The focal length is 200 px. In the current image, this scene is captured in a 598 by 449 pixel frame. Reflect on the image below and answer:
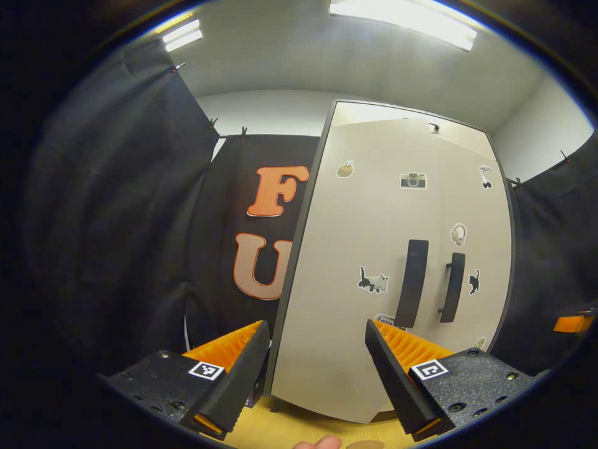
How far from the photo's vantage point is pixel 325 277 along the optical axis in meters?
0.344

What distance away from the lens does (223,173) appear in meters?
1.008

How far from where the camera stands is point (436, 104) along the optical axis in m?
1.480

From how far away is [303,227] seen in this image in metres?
0.388

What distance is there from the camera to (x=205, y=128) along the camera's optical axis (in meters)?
0.925

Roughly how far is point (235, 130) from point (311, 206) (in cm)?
115.9

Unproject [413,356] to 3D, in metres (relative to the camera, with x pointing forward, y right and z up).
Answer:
(0.073, 0.061, -0.084)

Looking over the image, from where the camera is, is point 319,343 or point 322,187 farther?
point 322,187

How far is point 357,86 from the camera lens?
5.425 feet

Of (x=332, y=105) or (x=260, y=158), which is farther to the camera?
(x=260, y=158)

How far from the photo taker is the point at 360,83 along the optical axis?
5.259 ft

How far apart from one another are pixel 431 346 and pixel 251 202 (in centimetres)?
92.9

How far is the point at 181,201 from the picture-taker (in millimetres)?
818

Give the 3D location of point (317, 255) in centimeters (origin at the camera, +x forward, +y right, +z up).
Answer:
(36.0, 3.4, -6.4)

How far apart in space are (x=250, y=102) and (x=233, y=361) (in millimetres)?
2356

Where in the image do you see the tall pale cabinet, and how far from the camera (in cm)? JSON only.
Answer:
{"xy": [358, 250], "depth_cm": 34.4}

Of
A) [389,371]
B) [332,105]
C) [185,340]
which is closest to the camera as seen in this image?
[389,371]

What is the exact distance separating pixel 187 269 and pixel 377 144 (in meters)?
0.948
